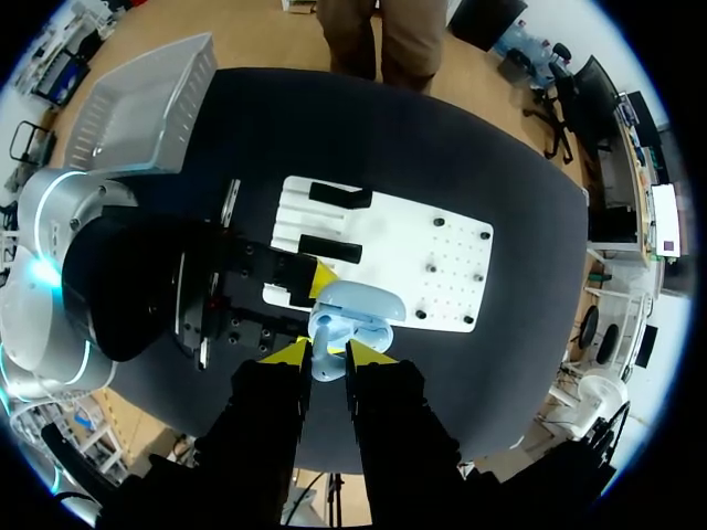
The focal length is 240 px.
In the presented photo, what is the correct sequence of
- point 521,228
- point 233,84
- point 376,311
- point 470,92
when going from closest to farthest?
point 376,311 → point 233,84 → point 521,228 → point 470,92

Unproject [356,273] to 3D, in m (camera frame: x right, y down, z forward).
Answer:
(0.021, 0.018, 0.279)

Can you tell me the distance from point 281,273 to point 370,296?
0.051 meters

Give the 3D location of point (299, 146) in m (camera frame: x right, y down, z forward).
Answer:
(-0.050, -0.144, 0.274)

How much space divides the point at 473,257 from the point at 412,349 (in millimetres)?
153

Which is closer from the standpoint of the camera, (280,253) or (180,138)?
(280,253)

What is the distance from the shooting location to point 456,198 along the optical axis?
289 millimetres

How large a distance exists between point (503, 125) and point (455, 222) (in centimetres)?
141.8

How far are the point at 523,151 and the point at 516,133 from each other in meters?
1.290

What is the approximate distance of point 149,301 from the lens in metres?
0.080

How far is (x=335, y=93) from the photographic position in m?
0.274

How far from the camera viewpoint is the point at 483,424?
1.028ft

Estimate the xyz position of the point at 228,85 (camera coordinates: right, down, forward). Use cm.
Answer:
(-17.4, -27.2, 26.3)

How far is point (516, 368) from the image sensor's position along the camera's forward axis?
1.019 ft

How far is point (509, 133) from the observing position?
104.0 cm

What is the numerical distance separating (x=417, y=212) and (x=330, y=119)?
169 mm

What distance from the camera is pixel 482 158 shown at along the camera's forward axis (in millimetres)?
290

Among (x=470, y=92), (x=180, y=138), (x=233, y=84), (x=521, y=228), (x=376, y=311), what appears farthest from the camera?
(x=470, y=92)

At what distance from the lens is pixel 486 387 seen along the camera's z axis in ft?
1.009

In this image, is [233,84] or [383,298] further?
[233,84]

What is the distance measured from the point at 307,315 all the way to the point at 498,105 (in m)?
1.722

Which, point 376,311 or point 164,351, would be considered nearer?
point 376,311

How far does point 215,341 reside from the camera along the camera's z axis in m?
0.278
